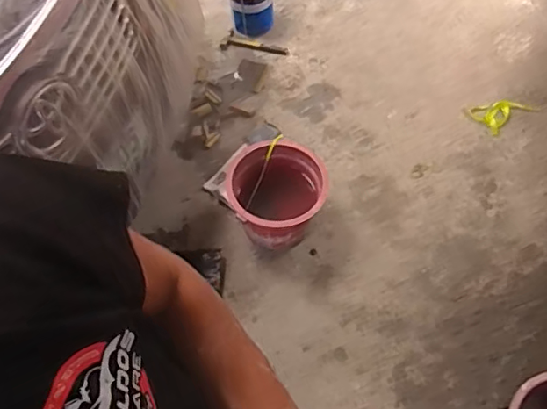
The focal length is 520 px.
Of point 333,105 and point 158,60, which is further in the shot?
point 333,105

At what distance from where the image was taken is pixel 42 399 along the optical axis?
8.91 inches

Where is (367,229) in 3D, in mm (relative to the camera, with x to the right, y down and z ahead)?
(281, 74, 1559)

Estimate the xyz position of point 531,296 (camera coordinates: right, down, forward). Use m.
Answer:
(0.717, 0.254, 1.438)

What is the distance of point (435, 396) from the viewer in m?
1.347

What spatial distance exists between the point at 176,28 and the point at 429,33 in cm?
104.2

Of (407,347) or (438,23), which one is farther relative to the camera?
(438,23)

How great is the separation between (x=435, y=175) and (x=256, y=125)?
602mm

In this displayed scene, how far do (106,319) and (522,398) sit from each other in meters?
1.134

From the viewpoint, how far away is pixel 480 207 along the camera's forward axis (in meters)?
1.582

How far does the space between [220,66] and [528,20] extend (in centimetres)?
117.6

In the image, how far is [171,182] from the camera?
1.592m

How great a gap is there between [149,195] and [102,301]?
1.321m

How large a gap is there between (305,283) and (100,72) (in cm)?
77.4

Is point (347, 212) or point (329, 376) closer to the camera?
point (329, 376)

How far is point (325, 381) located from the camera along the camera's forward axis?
1.362 metres

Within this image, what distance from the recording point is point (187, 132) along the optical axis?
169.0 cm

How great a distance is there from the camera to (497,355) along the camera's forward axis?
1378 millimetres

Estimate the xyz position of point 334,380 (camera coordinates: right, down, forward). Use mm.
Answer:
(158, 454, 1362)

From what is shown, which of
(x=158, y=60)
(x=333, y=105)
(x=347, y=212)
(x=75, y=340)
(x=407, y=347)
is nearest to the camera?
(x=75, y=340)

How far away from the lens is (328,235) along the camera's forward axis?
1.548m

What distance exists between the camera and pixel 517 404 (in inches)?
44.88

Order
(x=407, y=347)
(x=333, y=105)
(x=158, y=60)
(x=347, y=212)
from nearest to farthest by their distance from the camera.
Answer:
(x=158, y=60) → (x=407, y=347) → (x=347, y=212) → (x=333, y=105)
